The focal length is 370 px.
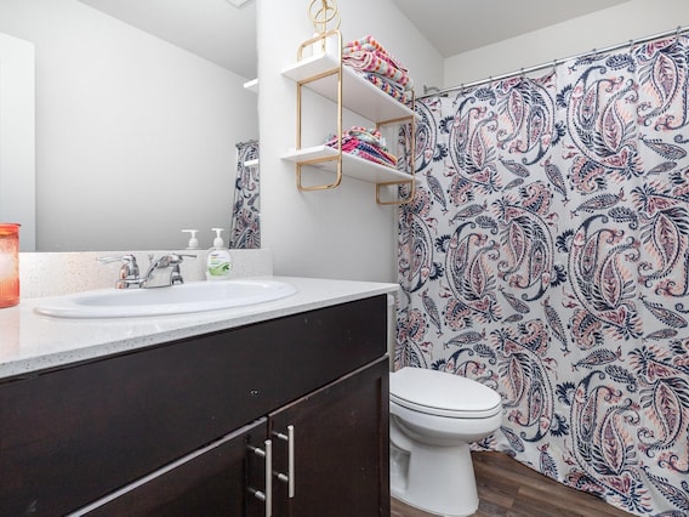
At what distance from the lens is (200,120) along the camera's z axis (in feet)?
3.99

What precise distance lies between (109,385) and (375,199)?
156cm

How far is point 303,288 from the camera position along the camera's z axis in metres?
1.07

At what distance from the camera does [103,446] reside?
1.68 feet

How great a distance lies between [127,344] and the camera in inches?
20.8

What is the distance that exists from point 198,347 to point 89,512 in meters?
0.24

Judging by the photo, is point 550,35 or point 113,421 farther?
point 550,35

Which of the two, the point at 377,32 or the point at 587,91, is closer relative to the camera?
the point at 587,91

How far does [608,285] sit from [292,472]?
1.44 metres

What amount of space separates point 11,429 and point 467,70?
2.77 metres

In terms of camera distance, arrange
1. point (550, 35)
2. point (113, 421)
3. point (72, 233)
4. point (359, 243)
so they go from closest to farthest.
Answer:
point (113, 421), point (72, 233), point (359, 243), point (550, 35)

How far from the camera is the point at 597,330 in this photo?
153 centimetres

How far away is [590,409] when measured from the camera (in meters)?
1.56

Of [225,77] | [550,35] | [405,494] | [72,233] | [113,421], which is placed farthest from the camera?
[550,35]

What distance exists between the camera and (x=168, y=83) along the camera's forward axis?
1130 mm

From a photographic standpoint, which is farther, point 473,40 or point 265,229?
point 473,40

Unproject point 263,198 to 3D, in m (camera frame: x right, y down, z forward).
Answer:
(-0.29, -0.22, 1.38)

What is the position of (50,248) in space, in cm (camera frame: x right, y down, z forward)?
(-69, -2, 92)

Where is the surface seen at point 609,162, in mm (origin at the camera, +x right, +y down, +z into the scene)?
(1098, -399, 1500)

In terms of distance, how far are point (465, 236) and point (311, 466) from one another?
53.2 inches

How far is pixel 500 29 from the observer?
2210 mm

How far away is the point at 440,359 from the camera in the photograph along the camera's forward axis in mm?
1939

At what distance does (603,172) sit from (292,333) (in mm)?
1483
